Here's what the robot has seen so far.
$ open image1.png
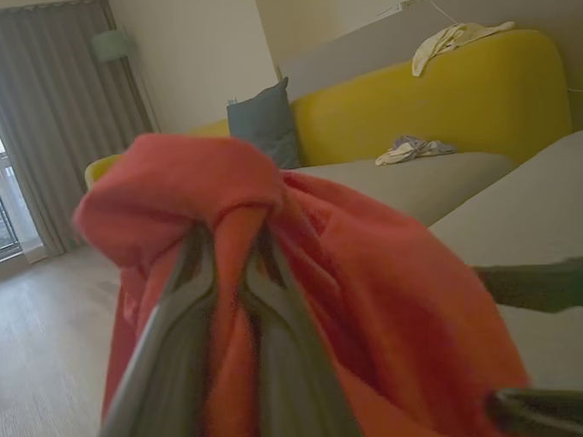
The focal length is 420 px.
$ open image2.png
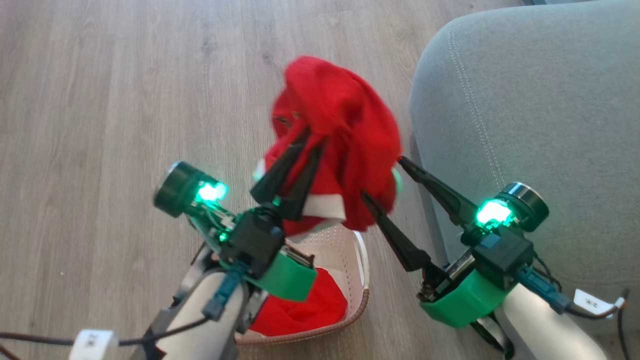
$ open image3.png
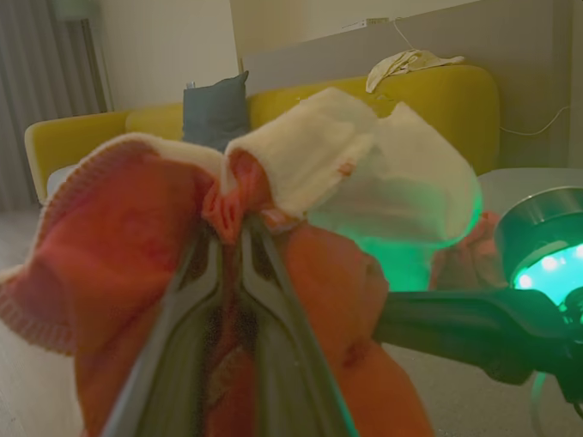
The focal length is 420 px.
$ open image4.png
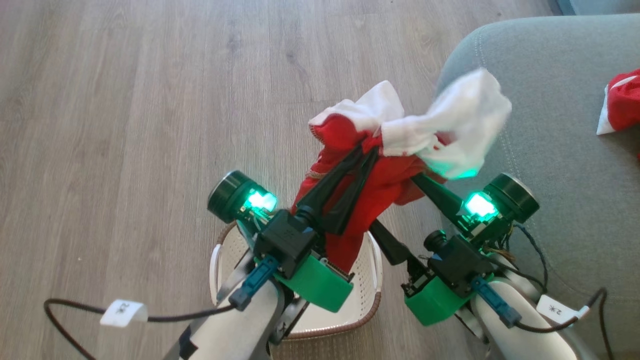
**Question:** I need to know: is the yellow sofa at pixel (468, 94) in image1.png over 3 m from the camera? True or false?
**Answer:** false

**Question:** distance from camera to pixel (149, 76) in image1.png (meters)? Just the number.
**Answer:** 3.47

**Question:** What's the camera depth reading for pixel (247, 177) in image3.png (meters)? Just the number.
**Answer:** 0.10

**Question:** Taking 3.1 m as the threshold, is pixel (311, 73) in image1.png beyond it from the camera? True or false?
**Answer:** false

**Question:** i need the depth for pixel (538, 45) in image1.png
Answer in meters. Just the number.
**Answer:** 1.25

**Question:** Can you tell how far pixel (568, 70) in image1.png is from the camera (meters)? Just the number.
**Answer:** 1.34

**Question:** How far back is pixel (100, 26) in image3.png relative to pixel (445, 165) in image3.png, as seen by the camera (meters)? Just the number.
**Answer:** 3.14

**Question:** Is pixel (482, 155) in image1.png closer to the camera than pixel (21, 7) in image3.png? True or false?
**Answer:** true

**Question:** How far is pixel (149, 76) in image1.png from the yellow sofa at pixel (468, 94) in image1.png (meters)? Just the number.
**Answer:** 2.91

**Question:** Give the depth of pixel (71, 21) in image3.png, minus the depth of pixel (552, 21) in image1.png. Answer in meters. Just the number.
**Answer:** 1.92

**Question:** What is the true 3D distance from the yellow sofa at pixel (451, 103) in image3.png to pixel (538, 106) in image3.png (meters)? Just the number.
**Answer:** 0.29

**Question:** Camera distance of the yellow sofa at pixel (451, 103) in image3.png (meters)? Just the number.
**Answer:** 1.33

